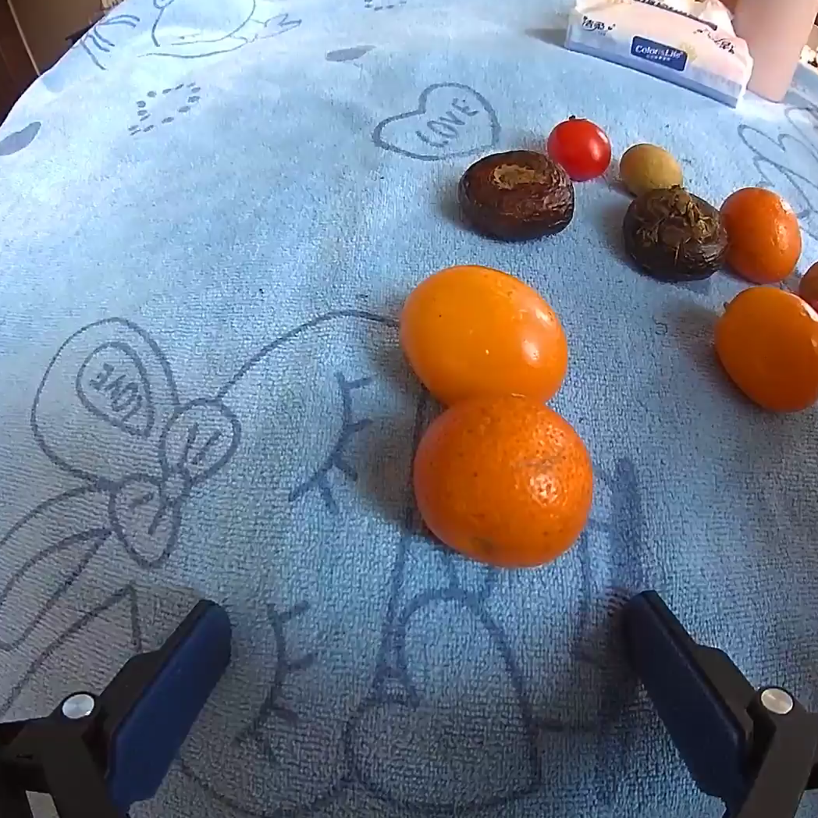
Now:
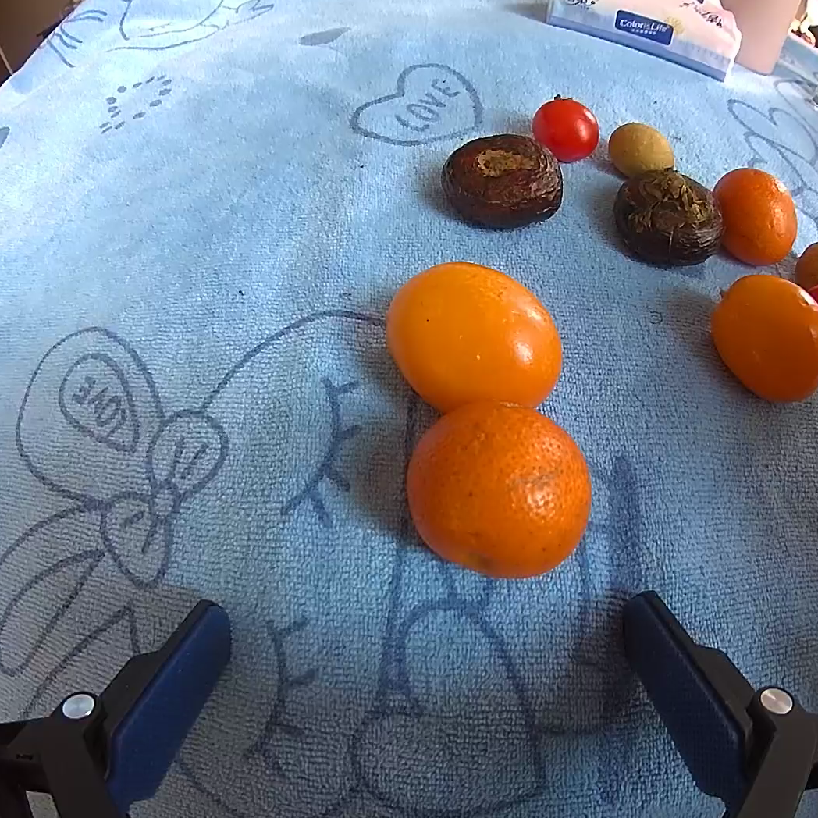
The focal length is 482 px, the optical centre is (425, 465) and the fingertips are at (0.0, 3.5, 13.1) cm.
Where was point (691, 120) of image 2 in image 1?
[702, 144]
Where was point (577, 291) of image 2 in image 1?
[585, 301]
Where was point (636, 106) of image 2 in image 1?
[648, 130]
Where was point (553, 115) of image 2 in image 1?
[567, 135]
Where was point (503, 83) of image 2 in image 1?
[521, 104]
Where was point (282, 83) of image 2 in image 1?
[308, 96]
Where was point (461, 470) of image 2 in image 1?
[466, 452]
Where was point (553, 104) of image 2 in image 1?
[567, 123]
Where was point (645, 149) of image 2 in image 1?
[655, 168]
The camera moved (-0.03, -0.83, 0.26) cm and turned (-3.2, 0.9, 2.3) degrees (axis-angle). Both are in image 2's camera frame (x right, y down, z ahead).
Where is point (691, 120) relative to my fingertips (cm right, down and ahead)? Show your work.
In image 1: (702, 144)
Lens distortion: too large to triangulate
Estimated depth ≈ 17.1 cm
Right of the camera ≈ 13.7 cm
Down from the camera ≈ -17.7 cm
Offset = (right, down, depth) − fingertips = (13.7, -17.7, 17.1) − (0.0, 3.5, 13.1) = (13.7, -21.2, 4.0) cm
Between the fingers? no
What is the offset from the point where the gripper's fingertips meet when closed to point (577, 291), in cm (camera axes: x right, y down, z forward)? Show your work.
In image 1: (585, 301)
Lens distortion: large, but it has little effect on this depth
Without the rotation = (585, 301) rotated by (3.2, -0.9, -2.3) degrees = (573, 265)
Parallax in y = 265 − 291 = -26 px
Pixels from centre = 265 − 465 = -200 px
Depth = (focal length × move down − pixels from centre × move ahead) ÷ parallax = (482 × (-0.83) − (-200) × 0.26) ÷ (-26) = (-400.06 − (-52)) ÷ (-26) = -348.06 ÷ (-26) = 13.4 cm
Right of the camera ≈ 4.6 cm
Down from the camera ≈ -5.3 cm
Offset = (right, down, depth) − fingertips = (4.6, -5.3, 13.4) − (0.0, 3.5, 13.1) = (4.6, -8.8, 0.3) cm
Between the fingers? no
